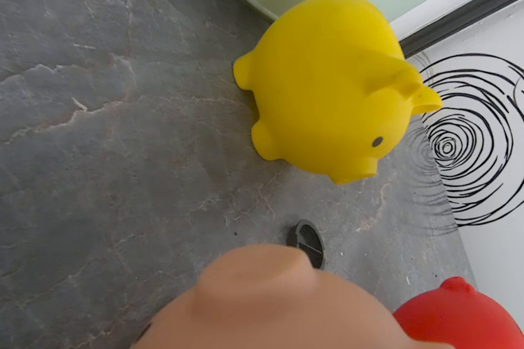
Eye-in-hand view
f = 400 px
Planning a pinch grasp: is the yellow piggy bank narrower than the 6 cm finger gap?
No

